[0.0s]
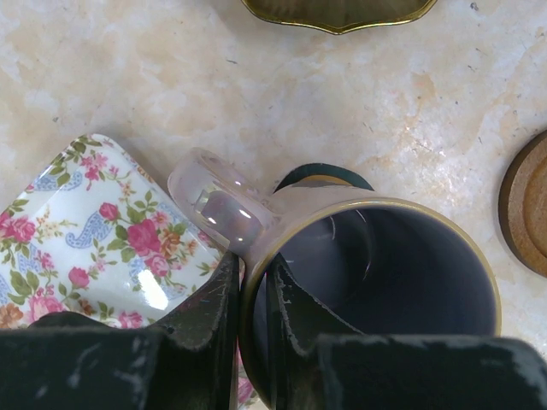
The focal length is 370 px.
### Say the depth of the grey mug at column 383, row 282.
186mm

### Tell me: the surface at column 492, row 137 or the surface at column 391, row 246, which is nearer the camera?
The surface at column 391, row 246

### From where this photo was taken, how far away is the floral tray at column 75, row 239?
259mm

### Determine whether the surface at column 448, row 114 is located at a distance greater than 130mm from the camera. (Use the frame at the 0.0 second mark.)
Yep

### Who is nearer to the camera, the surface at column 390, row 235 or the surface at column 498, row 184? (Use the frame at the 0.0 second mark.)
The surface at column 390, row 235

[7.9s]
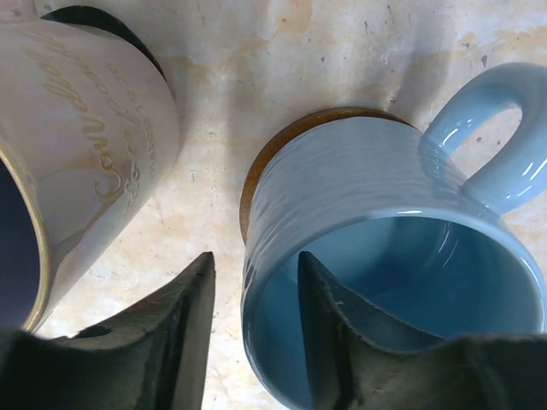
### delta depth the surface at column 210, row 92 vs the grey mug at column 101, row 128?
77mm

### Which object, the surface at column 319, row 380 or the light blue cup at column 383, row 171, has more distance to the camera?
The light blue cup at column 383, row 171

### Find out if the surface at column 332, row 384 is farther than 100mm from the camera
Nope

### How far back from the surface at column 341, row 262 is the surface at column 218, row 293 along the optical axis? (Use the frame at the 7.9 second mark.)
36mm

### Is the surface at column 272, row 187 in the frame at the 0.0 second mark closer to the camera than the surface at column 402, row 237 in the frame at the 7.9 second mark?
Nope

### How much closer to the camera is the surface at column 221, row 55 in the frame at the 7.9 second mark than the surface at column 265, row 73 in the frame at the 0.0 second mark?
72mm

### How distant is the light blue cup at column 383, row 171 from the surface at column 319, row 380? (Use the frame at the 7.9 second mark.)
63mm

